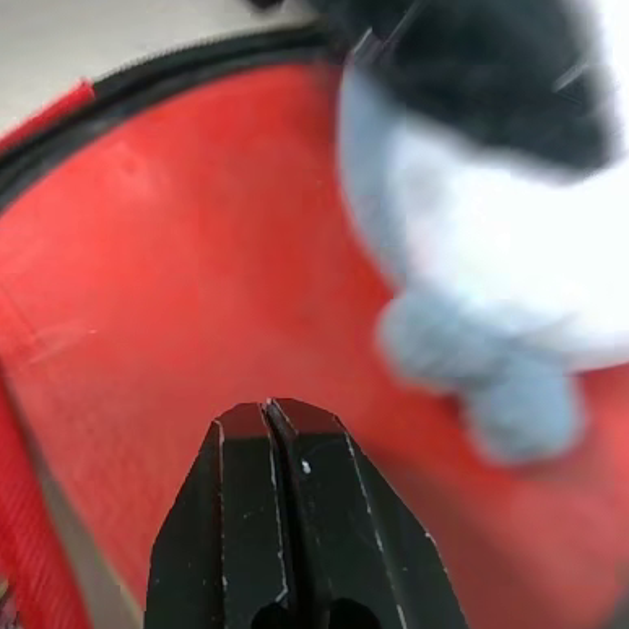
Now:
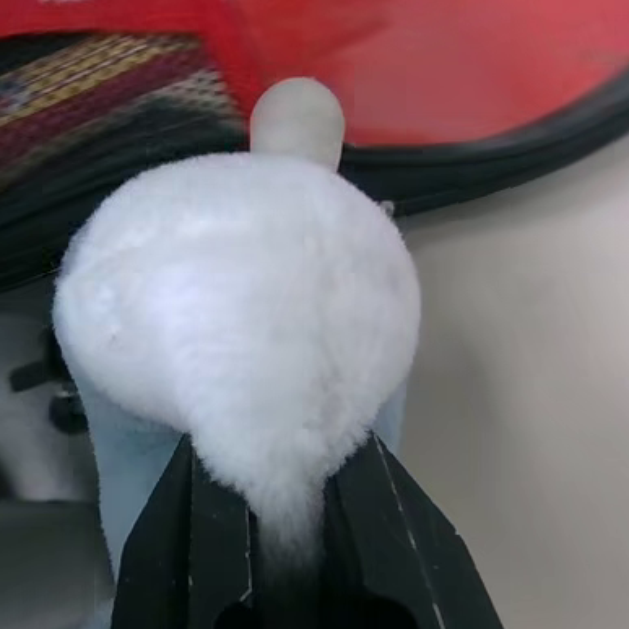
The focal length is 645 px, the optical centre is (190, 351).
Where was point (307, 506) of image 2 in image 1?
moved
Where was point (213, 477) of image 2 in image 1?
moved
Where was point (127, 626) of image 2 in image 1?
on the gripper
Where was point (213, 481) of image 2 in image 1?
moved
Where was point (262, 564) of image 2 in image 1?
on the gripper
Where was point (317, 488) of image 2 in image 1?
moved
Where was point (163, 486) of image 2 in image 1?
on the gripper
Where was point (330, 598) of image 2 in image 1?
on the gripper
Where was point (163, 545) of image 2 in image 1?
on the gripper
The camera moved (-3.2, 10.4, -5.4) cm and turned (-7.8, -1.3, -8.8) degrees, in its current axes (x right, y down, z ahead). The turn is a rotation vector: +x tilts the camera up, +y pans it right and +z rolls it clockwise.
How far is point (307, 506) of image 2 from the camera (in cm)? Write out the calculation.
Same point in image 1: it moved, so can't triangulate
Depth ≈ 7.0 cm
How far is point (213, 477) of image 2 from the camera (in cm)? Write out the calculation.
Same point in image 1: it moved, so can't triangulate
Depth ≈ 7.1 cm
